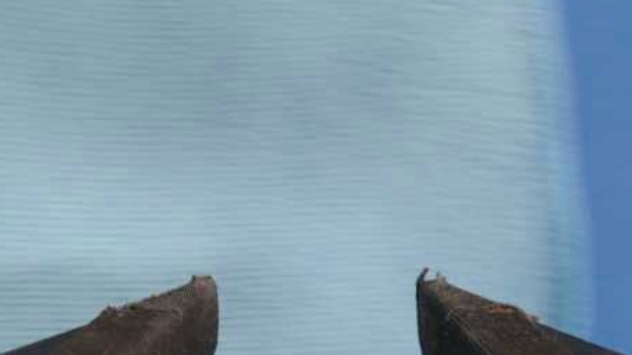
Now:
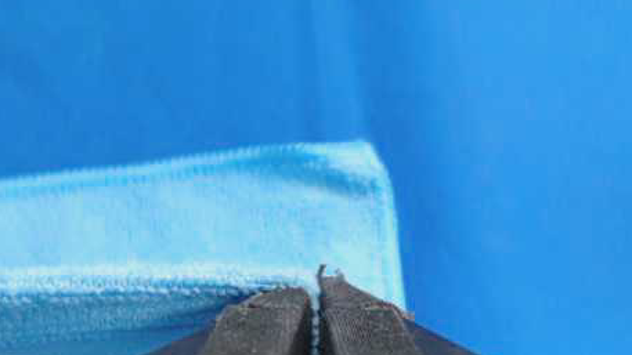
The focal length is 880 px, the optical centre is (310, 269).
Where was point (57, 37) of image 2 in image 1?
out of view
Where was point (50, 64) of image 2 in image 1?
out of view
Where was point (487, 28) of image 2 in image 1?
out of view
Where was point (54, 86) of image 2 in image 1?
out of view
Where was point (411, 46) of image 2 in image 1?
out of view
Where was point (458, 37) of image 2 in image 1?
out of view
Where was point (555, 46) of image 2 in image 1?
out of view
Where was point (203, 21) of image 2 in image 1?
out of view
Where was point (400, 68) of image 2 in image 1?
out of view
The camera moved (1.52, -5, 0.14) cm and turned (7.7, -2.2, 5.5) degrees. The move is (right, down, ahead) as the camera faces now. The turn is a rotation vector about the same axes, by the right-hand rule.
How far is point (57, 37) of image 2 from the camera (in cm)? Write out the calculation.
Match in image 1: out of view, so can't triangulate
Depth ≈ 26.0 cm
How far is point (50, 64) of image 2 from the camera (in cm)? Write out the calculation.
Match in image 1: out of view, so can't triangulate
Depth ≈ 25.7 cm
